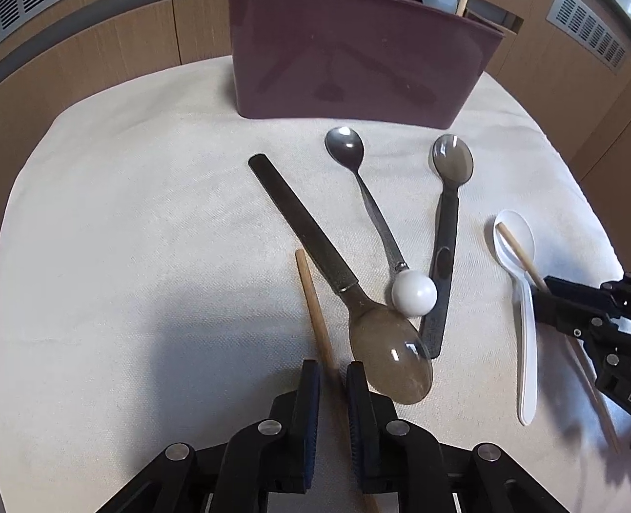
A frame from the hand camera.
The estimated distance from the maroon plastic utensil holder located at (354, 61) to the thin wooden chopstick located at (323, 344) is 17 cm.
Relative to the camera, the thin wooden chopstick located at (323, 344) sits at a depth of 13 cm.
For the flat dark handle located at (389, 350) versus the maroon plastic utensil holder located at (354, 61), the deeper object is the maroon plastic utensil holder.
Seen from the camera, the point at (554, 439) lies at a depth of 11 cm.
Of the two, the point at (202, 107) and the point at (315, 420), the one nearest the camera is the point at (315, 420).
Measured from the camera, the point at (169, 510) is 4 cm away.
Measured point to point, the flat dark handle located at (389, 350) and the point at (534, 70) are 52 cm apart.
